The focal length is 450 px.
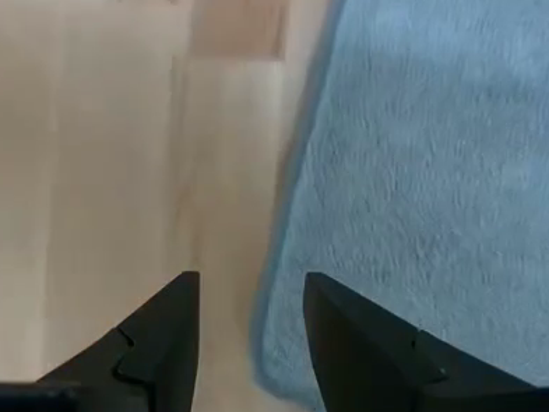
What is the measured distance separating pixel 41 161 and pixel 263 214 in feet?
0.30

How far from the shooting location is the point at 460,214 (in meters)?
0.18

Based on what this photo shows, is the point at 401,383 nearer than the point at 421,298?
Yes

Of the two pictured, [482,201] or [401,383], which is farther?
[482,201]

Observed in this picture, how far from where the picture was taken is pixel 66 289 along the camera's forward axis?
172mm

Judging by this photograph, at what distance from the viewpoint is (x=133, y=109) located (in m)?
0.17

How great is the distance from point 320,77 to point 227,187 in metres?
0.06

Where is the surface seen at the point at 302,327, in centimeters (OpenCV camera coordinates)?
(1.0, 4.7, 17.5)

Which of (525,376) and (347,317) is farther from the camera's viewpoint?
(525,376)

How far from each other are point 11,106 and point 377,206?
5.92 inches

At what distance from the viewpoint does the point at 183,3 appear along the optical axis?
0.18 meters

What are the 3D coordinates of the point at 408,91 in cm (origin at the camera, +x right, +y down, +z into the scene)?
(5.0, -4.3, 17.8)

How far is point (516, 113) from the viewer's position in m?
0.18

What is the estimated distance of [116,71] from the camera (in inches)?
6.85

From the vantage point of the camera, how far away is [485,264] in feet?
0.58

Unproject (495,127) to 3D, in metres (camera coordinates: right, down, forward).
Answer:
(0.081, -0.029, 0.179)

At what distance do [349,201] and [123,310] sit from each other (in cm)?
9.8

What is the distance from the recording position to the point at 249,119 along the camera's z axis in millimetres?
176

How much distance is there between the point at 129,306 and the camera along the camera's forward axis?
0.17m

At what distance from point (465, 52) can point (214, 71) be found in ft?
0.31

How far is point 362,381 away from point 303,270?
0.10 meters
